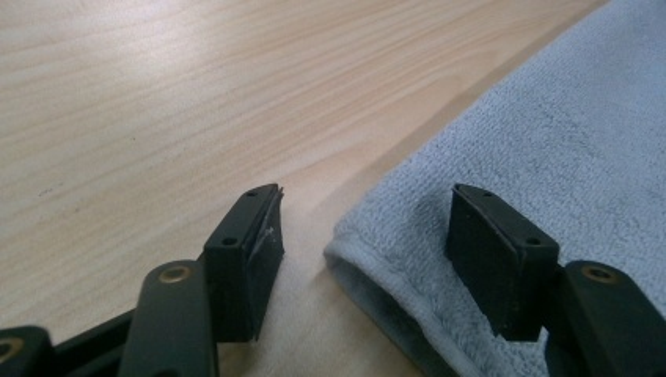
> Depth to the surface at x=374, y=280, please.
about 8.5 cm
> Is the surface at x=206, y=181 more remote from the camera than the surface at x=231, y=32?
no
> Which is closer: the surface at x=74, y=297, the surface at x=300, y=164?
the surface at x=74, y=297
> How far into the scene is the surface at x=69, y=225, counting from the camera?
about 10.1 cm
